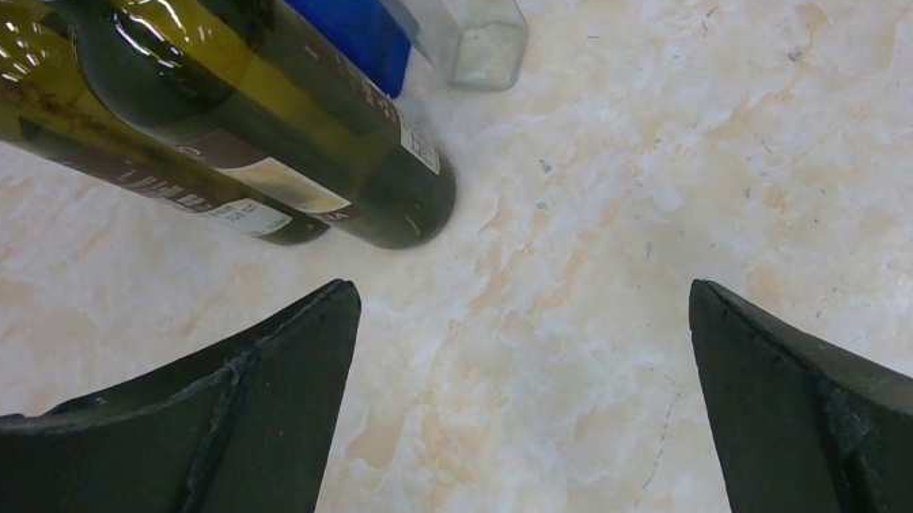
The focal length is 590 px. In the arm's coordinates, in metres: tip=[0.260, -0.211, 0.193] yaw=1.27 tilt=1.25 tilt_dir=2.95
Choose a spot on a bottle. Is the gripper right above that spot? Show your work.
Bottle: pixel (209, 67)
Going straight down, the gripper lands at: (634, 371)
Error right in the picture ≈ -0.108 m
Error up in the picture ≈ 0.085 m
Picture right, in the arm's axes = (cos(yaw), sin(yaw)) = (cos(1.27), sin(1.27)) = (0.296, 0.955)
Picture up, in the arm's axes = (-sin(yaw), cos(yaw)) = (-0.955, 0.296)
Move = error right × picture right + error up × picture up = -0.108 × (0.296, 0.955) + 0.085 × (-0.955, 0.296) = (-0.113, -0.078) m
Goal = tip + move = (0.260, -0.211) + (-0.113, -0.078) = (0.147, -0.289) m
Distance to move = √((-0.113)² + (-0.078)²) = 0.137 m
Lined up (within 0.02 m)? 0.137 ≥ 0.02, so no
